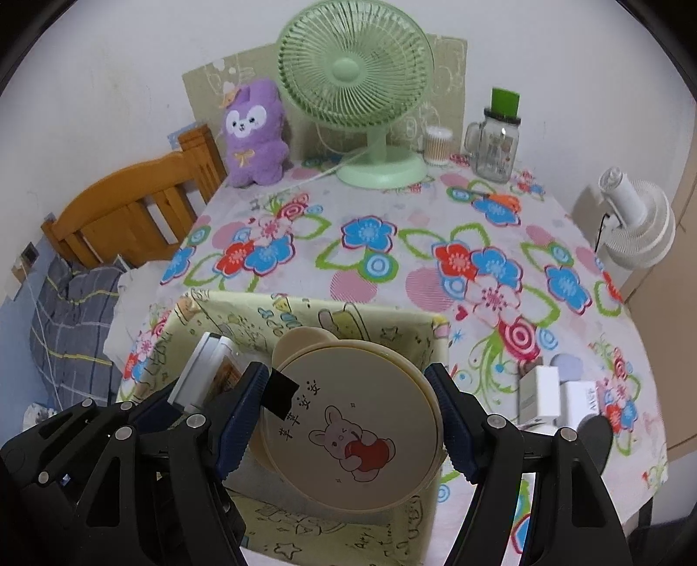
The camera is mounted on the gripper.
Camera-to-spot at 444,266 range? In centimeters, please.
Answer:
30.3
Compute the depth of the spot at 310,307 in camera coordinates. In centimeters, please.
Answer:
16.9
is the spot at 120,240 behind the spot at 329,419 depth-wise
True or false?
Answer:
true
